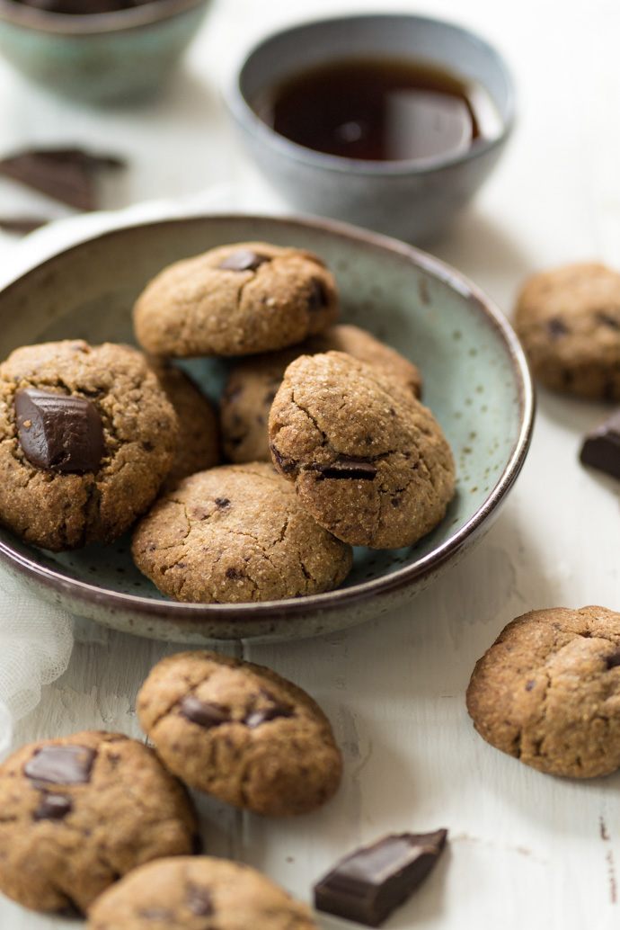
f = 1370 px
Width of the chocolate shard at pixel (58, 431) please. (Unit: centimeters)
Approximately 2.1 centimeters

Before I go further, how long is the chocolate chip cookie at pixel (237, 541) in centimeters?
Approximately 5.5 centimeters

Looking at the picture, what's the actual width of the small bowl with liquid at pixel (376, 117) in centimeters?
Approximately 10.0 centimeters

Would you say the small bowl with liquid at pixel (376, 117) or the chocolate shard at pixel (58, 431) is farther from the camera?
The small bowl with liquid

Where along the depth axis is the chocolate chip cookie at pixel (237, 541), counting from the camera in centimeters?
Approximately 34.6 centimeters

